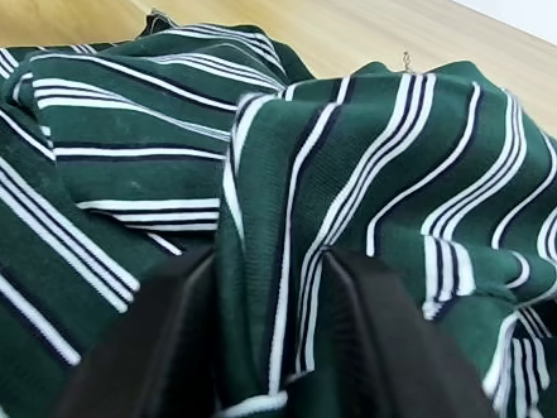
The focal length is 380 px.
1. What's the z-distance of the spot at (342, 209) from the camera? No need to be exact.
approximately 10 cm
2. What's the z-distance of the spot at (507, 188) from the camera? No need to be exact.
approximately 12 cm
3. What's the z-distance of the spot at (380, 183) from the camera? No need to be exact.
approximately 11 cm
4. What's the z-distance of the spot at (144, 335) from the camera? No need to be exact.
approximately 6 cm
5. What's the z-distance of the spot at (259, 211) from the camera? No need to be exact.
approximately 9 cm
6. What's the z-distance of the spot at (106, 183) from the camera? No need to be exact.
approximately 11 cm
